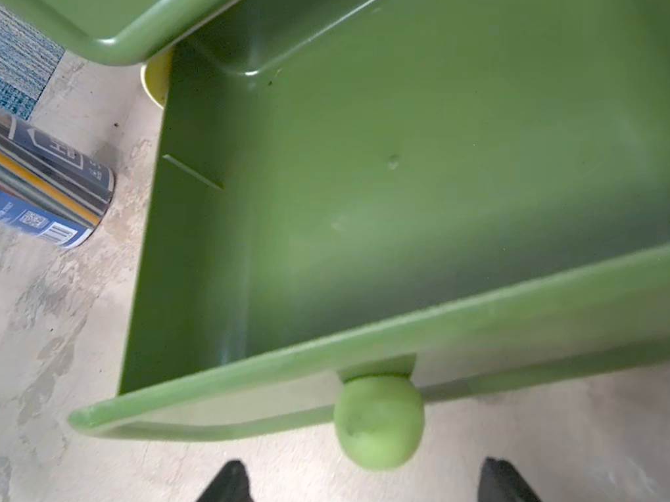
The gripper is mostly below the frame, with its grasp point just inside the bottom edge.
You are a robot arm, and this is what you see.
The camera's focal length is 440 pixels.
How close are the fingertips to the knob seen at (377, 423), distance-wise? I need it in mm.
18
